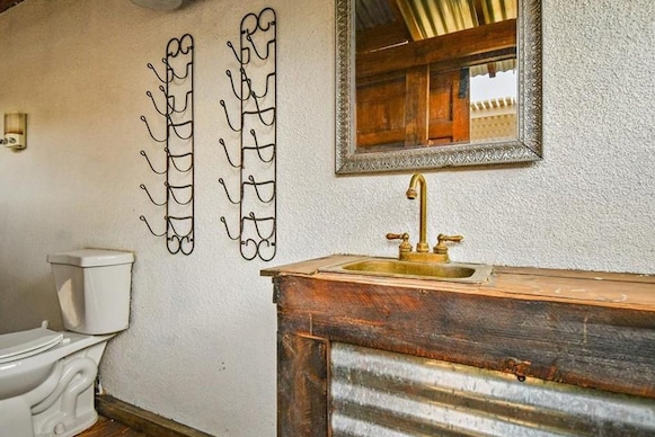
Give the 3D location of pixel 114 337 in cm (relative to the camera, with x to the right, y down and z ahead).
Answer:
(-109, 61, 197)

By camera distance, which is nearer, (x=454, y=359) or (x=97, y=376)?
(x=454, y=359)

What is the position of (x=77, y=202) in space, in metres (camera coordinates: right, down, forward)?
(-1.41, -0.09, 2.16)

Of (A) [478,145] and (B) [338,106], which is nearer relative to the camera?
(A) [478,145]

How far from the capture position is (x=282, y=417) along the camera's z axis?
0.99m

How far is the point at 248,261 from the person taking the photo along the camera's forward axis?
5.15 feet

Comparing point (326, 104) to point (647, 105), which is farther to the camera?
point (326, 104)

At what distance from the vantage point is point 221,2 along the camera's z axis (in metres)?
1.64

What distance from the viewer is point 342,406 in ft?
3.13

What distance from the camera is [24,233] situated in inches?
96.2

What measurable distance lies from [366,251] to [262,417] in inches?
31.9

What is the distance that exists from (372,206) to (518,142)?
1.56 ft

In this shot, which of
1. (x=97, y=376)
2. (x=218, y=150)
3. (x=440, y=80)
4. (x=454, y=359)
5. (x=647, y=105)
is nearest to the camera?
(x=454, y=359)

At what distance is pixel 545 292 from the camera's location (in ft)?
2.52

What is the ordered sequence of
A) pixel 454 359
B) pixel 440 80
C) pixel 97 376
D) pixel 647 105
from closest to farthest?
1. pixel 454 359
2. pixel 647 105
3. pixel 440 80
4. pixel 97 376

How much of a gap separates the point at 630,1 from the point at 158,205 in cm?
185

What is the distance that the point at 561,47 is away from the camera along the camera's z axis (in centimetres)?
104

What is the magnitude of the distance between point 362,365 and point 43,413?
163 centimetres

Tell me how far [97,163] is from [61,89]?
58 cm

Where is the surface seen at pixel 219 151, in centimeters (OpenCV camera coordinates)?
(-46, -29, 165)

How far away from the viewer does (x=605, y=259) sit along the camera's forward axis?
1.01 metres

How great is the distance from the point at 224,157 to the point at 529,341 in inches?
51.7

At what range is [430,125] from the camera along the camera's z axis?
121 cm
